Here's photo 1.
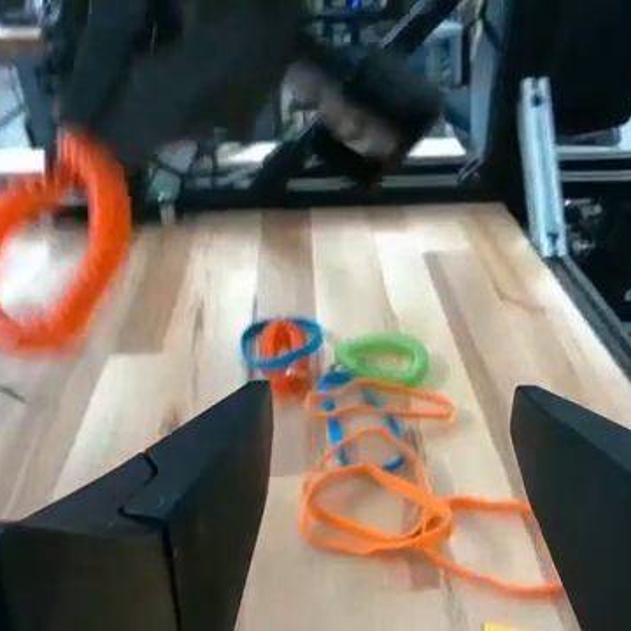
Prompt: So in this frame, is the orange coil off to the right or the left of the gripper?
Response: Left

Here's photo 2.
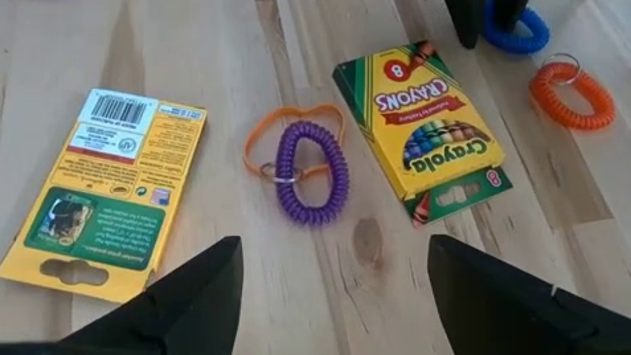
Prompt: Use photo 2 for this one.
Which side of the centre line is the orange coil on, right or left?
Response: Right

